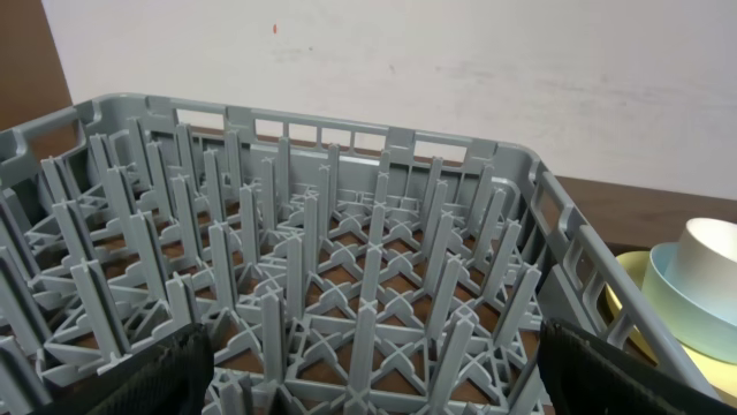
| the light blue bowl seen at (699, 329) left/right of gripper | Right. |
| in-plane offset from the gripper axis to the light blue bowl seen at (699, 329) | 0.266 meters to the right, then 0.147 meters down. |
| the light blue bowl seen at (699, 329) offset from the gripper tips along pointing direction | 0.156 meters. |
